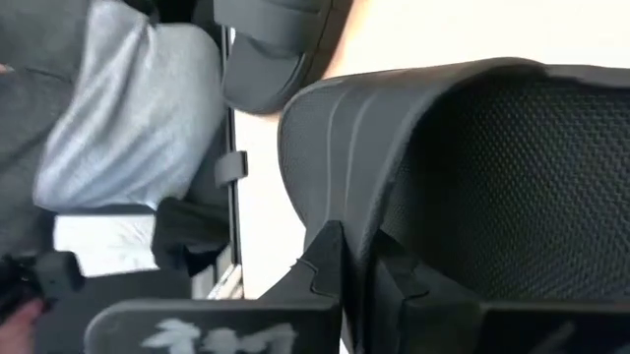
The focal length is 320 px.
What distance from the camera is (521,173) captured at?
0.384 ft

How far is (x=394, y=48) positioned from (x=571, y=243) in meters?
0.13

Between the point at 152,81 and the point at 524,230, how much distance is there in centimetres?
63.8

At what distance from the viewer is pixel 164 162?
645 millimetres

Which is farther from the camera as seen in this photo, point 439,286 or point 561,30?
point 561,30

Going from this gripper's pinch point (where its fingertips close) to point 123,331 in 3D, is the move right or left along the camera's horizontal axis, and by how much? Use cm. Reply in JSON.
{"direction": "left", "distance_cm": 3.2}

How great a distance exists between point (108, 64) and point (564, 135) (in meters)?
0.65

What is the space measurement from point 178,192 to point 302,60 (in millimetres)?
604

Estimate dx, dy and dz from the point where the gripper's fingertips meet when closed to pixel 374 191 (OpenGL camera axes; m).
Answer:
(0.005, 0.015, 0.026)

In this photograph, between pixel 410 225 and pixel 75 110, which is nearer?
pixel 410 225

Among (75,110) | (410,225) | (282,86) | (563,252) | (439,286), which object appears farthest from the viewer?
(75,110)

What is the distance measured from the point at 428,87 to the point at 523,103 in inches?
2.17

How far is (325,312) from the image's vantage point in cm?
3.3

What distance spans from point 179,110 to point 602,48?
63.2 cm

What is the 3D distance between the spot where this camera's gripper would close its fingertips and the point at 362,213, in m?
0.02

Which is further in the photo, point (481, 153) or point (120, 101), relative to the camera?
point (120, 101)

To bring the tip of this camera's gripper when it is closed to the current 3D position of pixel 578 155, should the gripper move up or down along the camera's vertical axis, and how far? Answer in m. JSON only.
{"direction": "up", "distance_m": 0.026}

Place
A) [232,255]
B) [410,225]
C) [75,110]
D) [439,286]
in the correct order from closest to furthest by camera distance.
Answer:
[439,286] → [410,225] → [232,255] → [75,110]

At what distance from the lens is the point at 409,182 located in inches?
5.57

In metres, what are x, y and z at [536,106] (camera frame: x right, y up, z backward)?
(0.077, 0.025, -0.110)

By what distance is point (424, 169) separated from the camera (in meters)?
0.14

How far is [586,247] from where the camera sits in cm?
10.8

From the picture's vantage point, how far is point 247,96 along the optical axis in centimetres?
25.1

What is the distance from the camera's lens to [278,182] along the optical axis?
0.25 metres

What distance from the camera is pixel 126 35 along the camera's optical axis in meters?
0.56

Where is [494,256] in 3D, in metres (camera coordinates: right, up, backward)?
(0.072, -0.031, -0.127)

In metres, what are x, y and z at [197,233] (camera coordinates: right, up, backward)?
(-0.269, -0.126, -0.715)
